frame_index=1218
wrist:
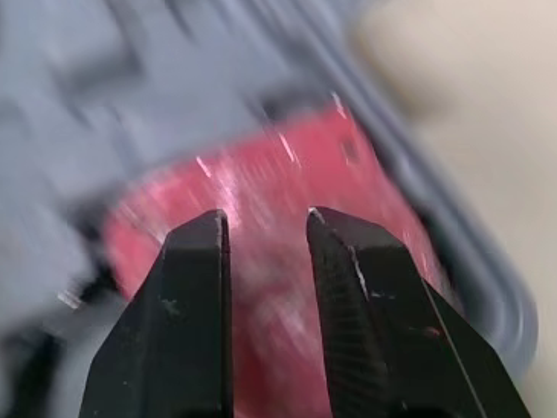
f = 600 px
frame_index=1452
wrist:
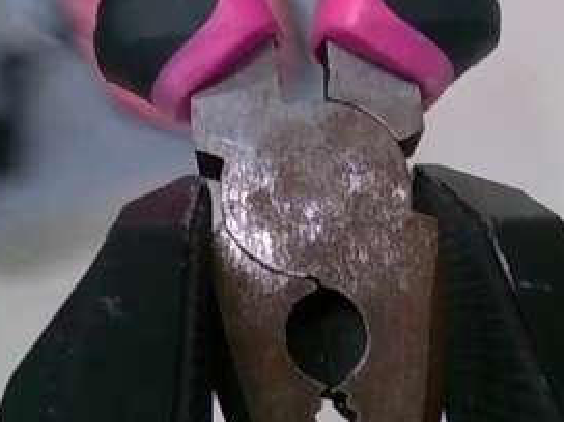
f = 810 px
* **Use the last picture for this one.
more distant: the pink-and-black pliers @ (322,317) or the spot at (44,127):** the spot at (44,127)
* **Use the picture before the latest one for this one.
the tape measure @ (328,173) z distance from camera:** 11.9 cm
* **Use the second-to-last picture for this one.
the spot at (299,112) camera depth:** 13.9 cm
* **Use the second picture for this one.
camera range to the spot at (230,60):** 9.1 cm
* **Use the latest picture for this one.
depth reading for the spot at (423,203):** 9.1 cm
